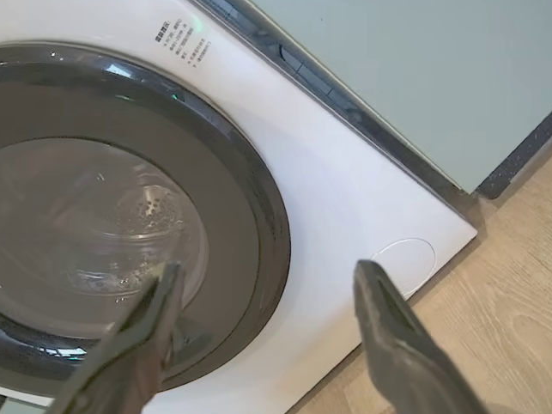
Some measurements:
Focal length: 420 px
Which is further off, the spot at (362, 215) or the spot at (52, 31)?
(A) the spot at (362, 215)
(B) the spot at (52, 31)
A
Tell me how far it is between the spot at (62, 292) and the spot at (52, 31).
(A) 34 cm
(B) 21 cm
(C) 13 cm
A
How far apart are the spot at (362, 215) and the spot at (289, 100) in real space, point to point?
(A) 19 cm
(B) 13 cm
A
